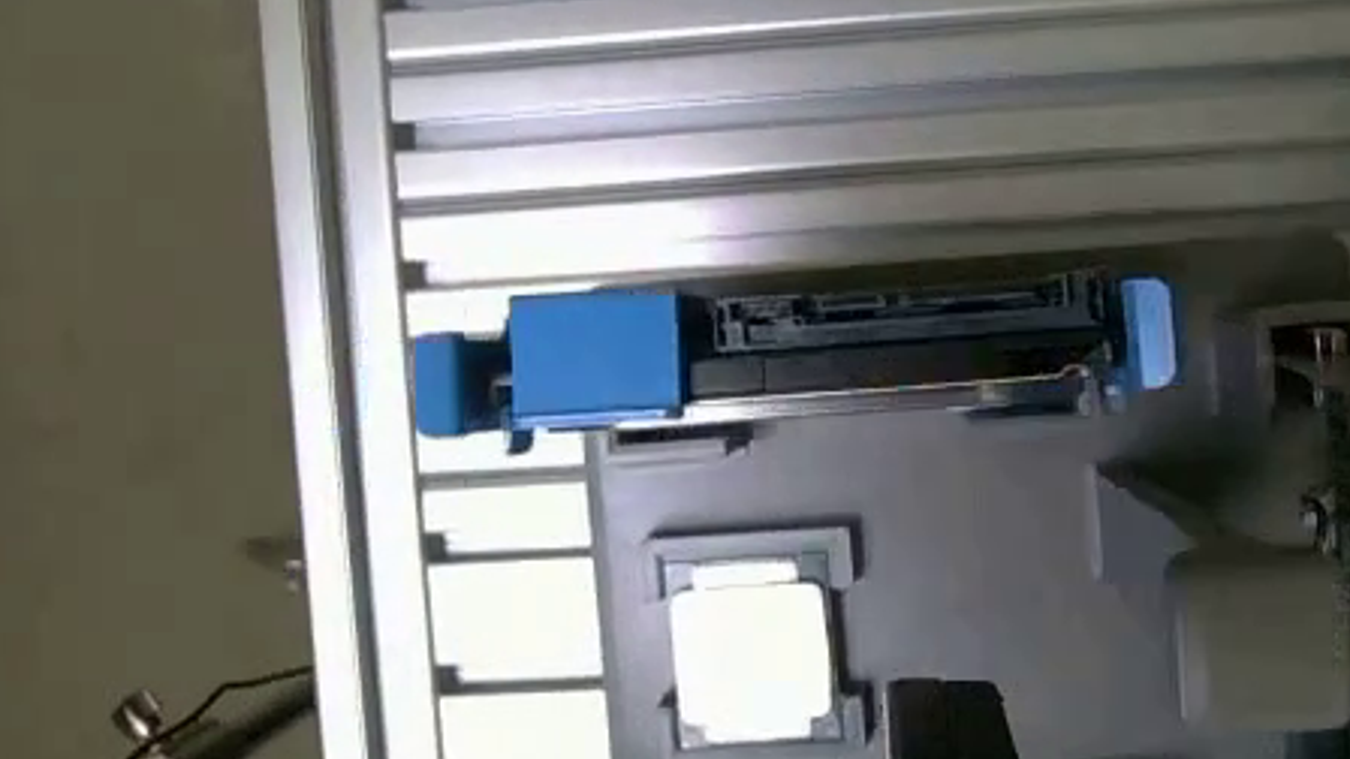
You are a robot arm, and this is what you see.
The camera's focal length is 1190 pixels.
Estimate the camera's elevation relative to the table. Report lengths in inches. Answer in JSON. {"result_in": 13.2}
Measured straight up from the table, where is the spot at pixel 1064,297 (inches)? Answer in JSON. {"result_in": 6.1}
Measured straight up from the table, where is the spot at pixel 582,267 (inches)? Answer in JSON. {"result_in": 0.0}
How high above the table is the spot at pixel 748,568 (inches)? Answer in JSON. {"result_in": 0.7}
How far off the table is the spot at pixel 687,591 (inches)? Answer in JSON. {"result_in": 0.8}
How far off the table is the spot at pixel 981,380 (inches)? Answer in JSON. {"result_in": 6.1}
